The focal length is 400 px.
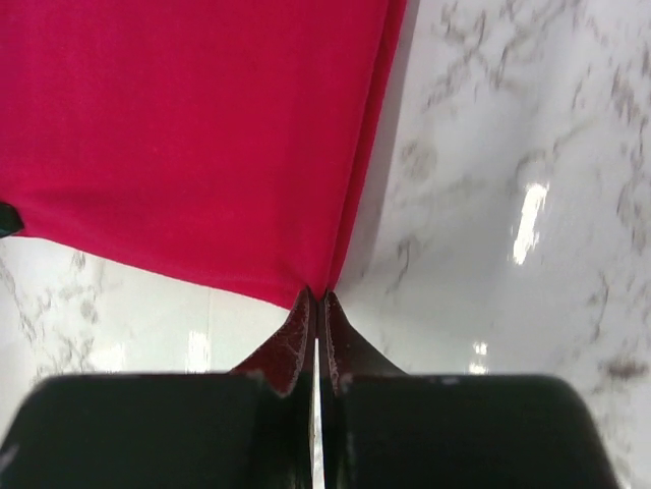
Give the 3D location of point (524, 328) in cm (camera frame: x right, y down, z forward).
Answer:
(7.0, 2.9, 13.7)

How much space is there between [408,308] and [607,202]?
2.84 inches

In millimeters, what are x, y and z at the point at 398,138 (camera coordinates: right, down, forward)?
(25, -36, 134)

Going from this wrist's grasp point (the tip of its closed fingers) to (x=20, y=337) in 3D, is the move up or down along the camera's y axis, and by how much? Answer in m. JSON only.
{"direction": "down", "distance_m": 0.038}

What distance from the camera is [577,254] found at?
0.125 m

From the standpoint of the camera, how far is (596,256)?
0.403 ft

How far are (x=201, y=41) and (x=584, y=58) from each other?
0.123m

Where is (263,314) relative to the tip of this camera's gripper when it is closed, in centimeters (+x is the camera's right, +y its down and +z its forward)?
(-2.4, 1.0, 2.7)

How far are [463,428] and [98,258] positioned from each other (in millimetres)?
215

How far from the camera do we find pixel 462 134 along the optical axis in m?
0.127

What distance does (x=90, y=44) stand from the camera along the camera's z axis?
15.7 cm

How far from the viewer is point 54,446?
3.1 centimetres

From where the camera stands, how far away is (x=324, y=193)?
14.1 cm

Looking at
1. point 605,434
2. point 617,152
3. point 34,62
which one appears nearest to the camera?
point 617,152

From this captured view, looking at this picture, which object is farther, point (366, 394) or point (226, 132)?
point (226, 132)

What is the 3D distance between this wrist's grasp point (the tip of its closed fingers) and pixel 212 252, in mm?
49

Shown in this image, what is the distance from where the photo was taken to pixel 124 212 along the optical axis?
0.170 meters

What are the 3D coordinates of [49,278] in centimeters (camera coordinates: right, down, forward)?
(-15.6, 1.9, 22.3)

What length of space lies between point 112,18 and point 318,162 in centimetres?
9.9

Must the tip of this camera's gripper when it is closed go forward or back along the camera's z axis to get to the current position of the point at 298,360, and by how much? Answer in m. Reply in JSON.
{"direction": "back", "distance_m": 0.065}

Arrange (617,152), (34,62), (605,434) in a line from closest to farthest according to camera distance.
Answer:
1. (617,152)
2. (605,434)
3. (34,62)

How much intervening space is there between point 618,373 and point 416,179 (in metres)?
0.092

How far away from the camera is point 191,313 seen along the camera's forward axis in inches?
7.53

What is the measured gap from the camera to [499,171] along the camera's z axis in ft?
0.413

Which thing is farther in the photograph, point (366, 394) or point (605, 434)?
point (605, 434)

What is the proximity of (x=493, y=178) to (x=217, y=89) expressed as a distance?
0.102 metres

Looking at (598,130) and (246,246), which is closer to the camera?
(598,130)
